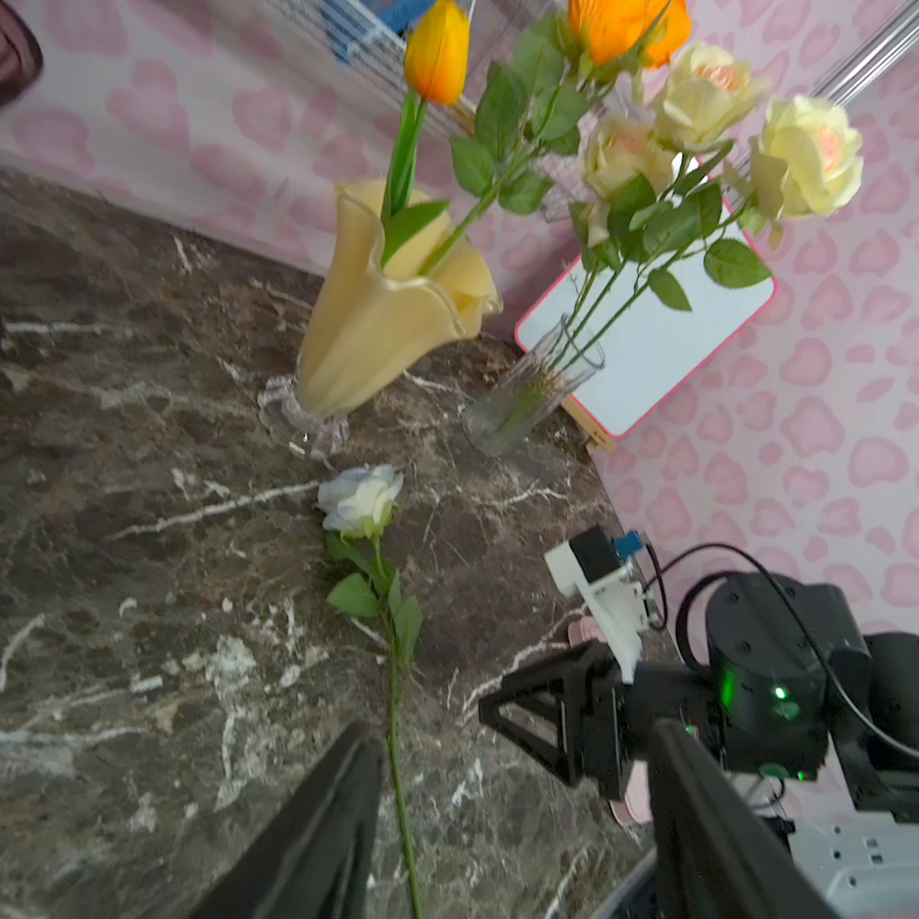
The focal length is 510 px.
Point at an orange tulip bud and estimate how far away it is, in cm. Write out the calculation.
Position in the image: (438, 43)
Edge pixels: (407, 49), (468, 54)
Size in pixels = √((468 - 407)² + (54 - 49)²) = 61 px
Physical size ≈ 3.3 cm
Depth = focal length × physical size / size in pixels = 510 × 3.3 / 61 = 27.6 cm
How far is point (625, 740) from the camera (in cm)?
31.4
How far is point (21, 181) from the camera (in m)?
0.443
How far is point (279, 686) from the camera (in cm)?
38.5
